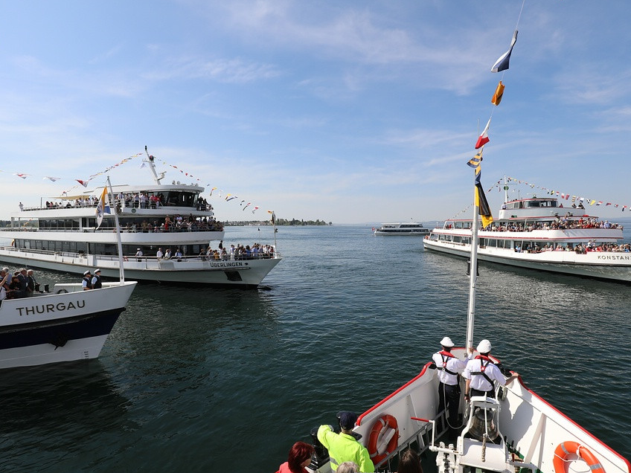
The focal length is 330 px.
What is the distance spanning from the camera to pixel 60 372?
10964mm

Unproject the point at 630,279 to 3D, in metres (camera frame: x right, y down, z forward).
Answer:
(24.85, 3.46, 27.03)

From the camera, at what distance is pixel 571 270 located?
101ft

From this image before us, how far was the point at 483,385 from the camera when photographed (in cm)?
652

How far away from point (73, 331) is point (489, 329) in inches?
709

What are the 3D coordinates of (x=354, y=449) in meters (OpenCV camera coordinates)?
(0.57, 3.17, 4.84)

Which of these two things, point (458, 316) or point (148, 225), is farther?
point (148, 225)

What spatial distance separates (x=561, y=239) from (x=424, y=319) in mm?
22629

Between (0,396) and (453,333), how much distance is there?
56.8 feet

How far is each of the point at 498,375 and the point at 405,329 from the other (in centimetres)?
1005

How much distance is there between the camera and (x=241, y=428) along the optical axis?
8271mm

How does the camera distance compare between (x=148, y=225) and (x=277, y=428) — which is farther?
(x=148, y=225)

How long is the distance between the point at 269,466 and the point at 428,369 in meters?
4.20

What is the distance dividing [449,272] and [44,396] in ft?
113

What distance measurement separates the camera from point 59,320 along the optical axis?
11101 millimetres

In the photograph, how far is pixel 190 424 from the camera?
842cm

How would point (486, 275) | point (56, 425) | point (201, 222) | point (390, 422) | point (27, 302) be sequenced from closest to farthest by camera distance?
point (390, 422)
point (56, 425)
point (27, 302)
point (201, 222)
point (486, 275)

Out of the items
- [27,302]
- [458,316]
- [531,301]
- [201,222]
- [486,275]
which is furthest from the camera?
[486,275]

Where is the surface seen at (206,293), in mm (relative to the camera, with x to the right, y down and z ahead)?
(-7916, 4167, 23186)

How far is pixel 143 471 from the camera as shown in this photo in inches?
266

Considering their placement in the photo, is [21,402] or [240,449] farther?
[21,402]

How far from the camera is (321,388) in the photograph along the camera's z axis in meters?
10.3

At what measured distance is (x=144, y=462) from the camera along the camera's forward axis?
7.00 meters
